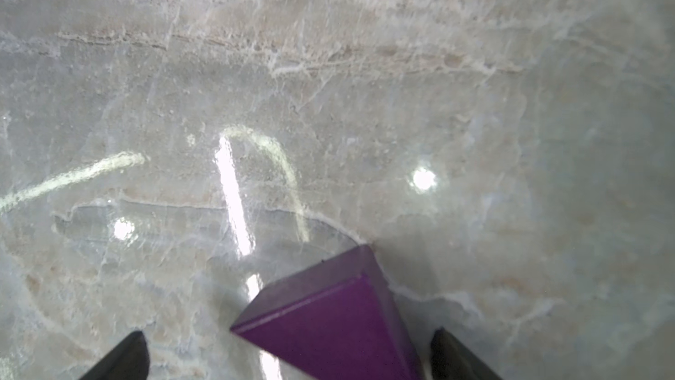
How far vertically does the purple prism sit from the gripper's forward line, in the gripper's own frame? Up: 0.021 m
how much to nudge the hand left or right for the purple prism Right: 0.007 m
